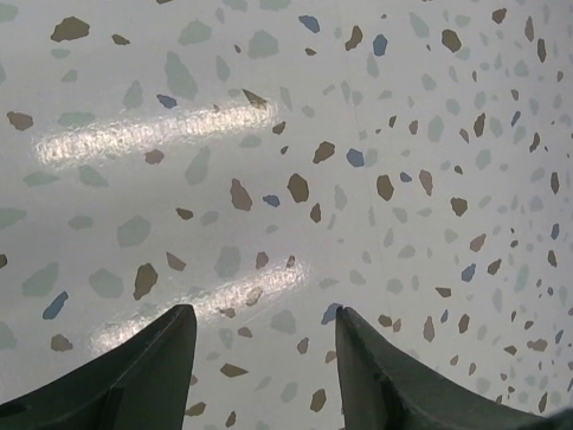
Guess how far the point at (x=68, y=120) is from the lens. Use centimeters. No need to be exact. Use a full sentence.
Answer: In this image, the depth of the point at (x=68, y=120) is roughly 23 cm.
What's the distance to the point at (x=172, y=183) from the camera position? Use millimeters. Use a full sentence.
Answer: The camera sees the point at (x=172, y=183) at a depth of 261 mm.
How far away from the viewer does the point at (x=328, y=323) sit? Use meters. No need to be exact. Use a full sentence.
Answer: The estimated depth of the point at (x=328, y=323) from the camera is 0.31 m.
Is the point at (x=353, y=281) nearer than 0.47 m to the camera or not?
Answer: yes
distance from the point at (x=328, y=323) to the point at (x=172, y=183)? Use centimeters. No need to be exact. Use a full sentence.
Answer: From the point at (x=328, y=323) to the point at (x=172, y=183) it is 14 cm.
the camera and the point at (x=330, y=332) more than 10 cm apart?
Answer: yes
